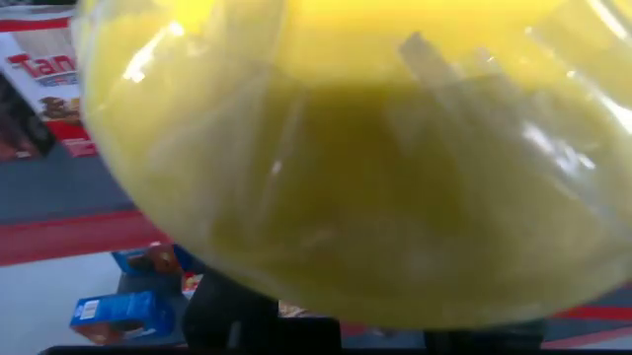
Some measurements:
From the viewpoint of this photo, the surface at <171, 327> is 599 millimetres away.
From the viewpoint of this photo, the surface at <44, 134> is 323 millimetres away.
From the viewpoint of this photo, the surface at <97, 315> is 527 millimetres away.
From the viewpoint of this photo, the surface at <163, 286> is 644 millimetres away.
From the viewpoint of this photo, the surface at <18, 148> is 317 millimetres away.
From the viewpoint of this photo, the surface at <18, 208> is 291 millimetres away.
